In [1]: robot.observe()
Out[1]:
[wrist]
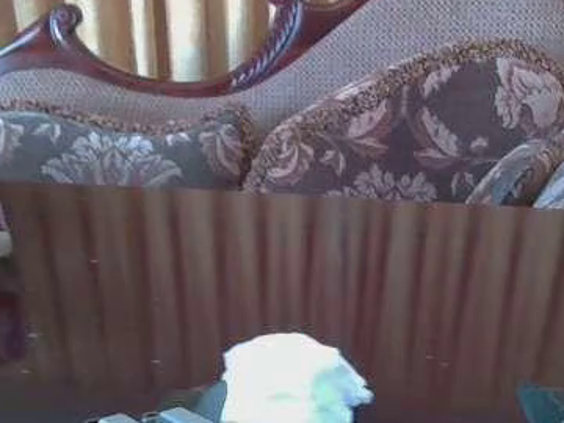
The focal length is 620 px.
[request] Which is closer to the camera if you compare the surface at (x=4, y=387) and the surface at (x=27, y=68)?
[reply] It's the surface at (x=4, y=387).
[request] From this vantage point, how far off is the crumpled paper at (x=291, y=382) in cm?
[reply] It's about 21.8 centimetres away.
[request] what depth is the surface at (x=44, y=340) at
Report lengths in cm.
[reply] Close to 30.5 centimetres.
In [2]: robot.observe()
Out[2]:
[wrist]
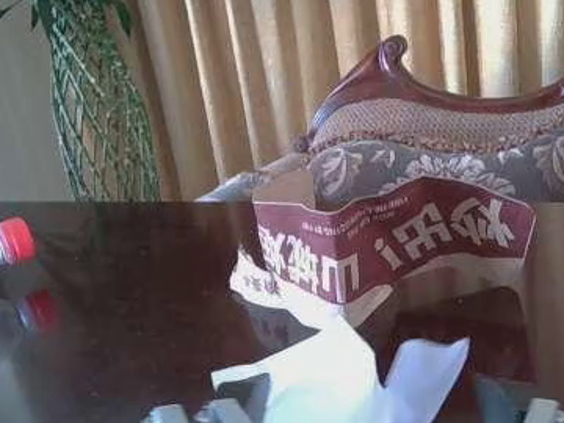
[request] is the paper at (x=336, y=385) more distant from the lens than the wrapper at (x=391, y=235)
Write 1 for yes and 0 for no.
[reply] 0
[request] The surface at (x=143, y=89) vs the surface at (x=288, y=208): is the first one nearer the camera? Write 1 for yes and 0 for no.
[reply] 0
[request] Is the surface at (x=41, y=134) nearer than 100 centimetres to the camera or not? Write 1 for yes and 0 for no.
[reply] 0
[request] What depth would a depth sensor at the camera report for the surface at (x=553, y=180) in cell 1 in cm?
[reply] The camera is 97.8 centimetres from the surface at (x=553, y=180) in cell 1.
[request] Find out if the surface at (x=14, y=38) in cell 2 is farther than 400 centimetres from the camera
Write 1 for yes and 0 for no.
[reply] 0
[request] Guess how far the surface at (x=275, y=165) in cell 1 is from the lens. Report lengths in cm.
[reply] Roughly 142.0 centimetres.
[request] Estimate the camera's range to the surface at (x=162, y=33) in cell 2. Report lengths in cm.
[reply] Estimated at 269.0 centimetres.
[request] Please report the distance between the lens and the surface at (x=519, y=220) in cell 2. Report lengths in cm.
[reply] The depth is 29.0 centimetres.
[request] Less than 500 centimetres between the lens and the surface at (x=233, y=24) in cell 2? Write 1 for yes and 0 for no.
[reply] 1
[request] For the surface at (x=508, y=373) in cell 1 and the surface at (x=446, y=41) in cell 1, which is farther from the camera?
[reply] The surface at (x=446, y=41) in cell 1 is more distant.
